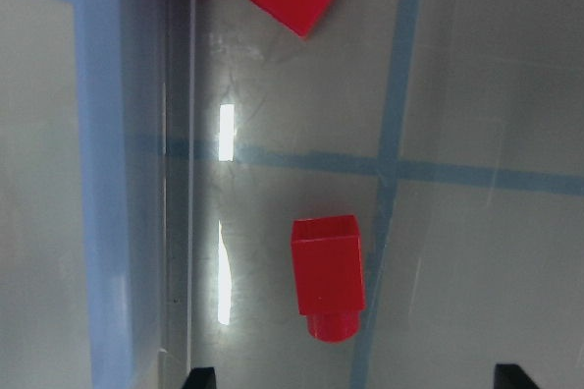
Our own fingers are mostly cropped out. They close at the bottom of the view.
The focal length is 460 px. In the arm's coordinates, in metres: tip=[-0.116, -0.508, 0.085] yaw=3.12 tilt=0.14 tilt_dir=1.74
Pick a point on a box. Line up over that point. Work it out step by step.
Box: pixel (330, 272)
Spot straight below the gripper: (342, 314)
Offset right in the image ≈ -0.005 m
Offset up in the image ≈ 0.020 m
Image right, in the arm's axes = (cos(yaw), sin(yaw)) = (cos(3.12), sin(3.12)) = (-1.000, 0.022)
Image up, in the arm's axes = (-sin(yaw), cos(yaw)) = (-0.022, -1.000)
Move = offset right * image right + offset up * image up = -0.005 * (-1.000, 0.022) + 0.020 * (-0.022, -1.000) = (0.005, -0.020) m
Goal = tip + move = (-0.116, -0.508) + (0.005, -0.020) = (-0.111, -0.528) m
Distance to move = sqrt(0.005^2 + (-0.020)^2) = 0.021 m
Lined up before moving (within 0.02 m)? 0.021 >= 0.02, so no
